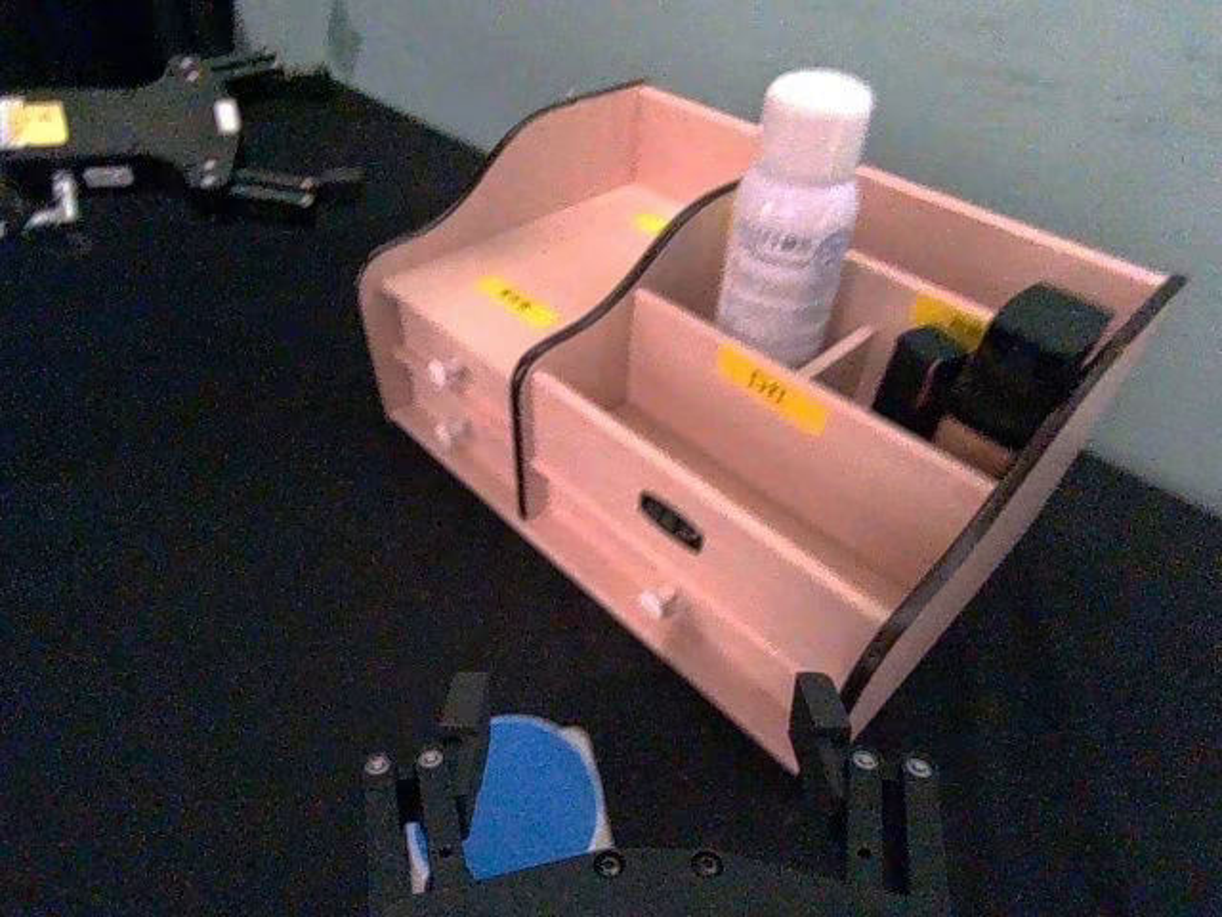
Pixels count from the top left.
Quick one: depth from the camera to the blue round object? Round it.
about 8 inches
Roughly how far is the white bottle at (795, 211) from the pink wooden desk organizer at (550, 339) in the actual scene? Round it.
about 4 inches
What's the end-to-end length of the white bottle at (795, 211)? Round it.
about 4 inches
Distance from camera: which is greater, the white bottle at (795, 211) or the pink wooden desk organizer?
the pink wooden desk organizer
